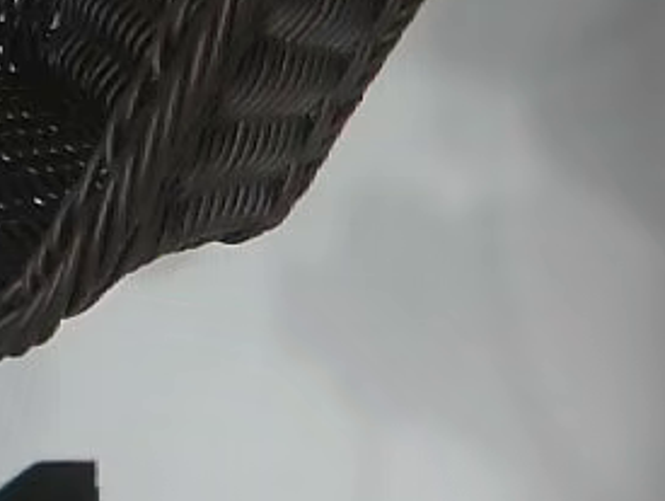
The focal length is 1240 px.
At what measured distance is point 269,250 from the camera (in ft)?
1.184

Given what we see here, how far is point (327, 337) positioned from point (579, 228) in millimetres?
84

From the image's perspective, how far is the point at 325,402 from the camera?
0.349 meters

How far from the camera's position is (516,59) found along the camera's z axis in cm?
31.3

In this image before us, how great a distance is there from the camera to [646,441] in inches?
11.27

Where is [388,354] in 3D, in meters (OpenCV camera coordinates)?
(0.015, 0.028, 0.334)

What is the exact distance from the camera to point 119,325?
0.401 meters

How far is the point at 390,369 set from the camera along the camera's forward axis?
334mm

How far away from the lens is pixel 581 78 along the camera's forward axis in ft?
0.987

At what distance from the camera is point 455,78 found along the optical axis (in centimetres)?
32.3

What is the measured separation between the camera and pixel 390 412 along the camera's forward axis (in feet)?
1.098

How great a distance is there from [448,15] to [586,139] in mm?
53

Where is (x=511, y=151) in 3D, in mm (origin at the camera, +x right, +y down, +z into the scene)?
(46, -25, 312)

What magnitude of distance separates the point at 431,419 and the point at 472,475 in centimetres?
1.9

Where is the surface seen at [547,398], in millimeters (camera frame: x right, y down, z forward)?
(53, 36, 303)

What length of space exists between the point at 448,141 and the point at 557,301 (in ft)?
0.173

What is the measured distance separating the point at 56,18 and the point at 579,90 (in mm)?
188

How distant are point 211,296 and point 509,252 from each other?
104 millimetres
